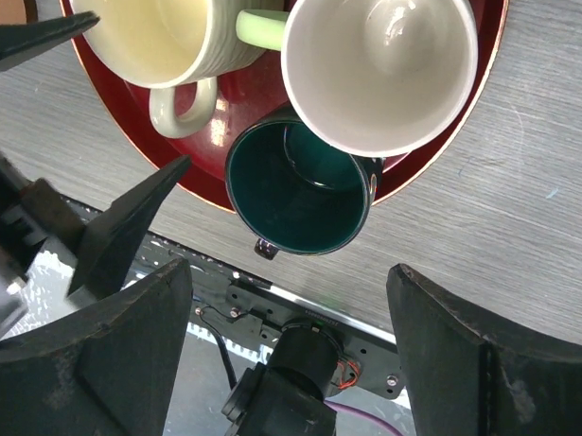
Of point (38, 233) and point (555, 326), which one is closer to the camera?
point (38, 233)

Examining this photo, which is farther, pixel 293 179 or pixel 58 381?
pixel 293 179

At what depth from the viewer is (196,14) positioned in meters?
0.27

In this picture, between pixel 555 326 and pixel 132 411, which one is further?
pixel 555 326

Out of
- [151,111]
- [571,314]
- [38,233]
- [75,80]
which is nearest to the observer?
[38,233]

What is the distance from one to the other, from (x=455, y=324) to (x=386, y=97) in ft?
0.56

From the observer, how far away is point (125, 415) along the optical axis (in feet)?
0.30

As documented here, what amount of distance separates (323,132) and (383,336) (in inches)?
10.31

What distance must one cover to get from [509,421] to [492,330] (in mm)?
20

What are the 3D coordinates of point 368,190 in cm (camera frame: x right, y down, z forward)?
(4.1, -1.5, 21.8)

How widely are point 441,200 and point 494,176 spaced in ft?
0.13

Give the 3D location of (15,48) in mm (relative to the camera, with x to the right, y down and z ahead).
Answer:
(-128, -79, 191)

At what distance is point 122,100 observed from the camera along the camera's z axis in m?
0.34

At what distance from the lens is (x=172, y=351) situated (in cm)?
12.5

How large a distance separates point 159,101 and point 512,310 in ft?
1.00

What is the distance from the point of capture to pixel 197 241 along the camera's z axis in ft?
1.37

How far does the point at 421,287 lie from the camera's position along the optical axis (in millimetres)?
113

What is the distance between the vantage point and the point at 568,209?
0.27m

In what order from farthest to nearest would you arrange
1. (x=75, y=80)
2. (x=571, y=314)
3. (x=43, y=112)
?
1. (x=43, y=112)
2. (x=75, y=80)
3. (x=571, y=314)

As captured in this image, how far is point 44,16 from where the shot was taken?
0.35 meters

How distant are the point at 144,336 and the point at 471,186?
0.25 meters

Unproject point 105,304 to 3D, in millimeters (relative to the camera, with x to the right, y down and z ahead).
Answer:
(-45, 21, 101)

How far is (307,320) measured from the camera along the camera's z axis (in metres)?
0.40
